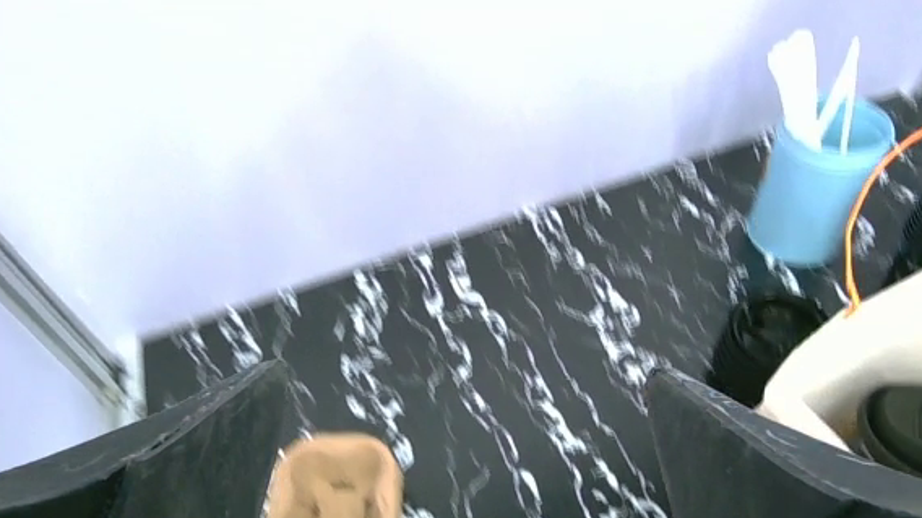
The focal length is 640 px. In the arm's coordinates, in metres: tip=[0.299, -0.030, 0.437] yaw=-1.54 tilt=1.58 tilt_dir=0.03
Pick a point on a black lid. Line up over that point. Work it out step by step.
Black lid: pixel (917, 432)
Spot straight below the gripper: below the picture
Error right in the picture ≈ 0.297 m
Error up in the picture ≈ 0.142 m
Picture right, in the arm's axes = (cos(yaw), sin(yaw)) = (cos(-1.54), sin(-1.54)) = (0.031, -1.000)
Picture up, in the arm's axes = (-sin(yaw), cos(yaw)) = (1.000, 0.031)
Move = error right * picture right + error up * picture up = 0.297 * (0.031, -1.000) + 0.142 * (1.000, 0.031) = (0.151, -0.293) m
New position = tip + move = (0.299, -0.030) + (0.151, -0.293) = (0.450, -0.323) m
Length of the move = sqrt(0.151^2 + (-0.293)^2) = 0.330 m
Lined up to begin with (within 0.02 m)? 0.330 >= 0.02, so no
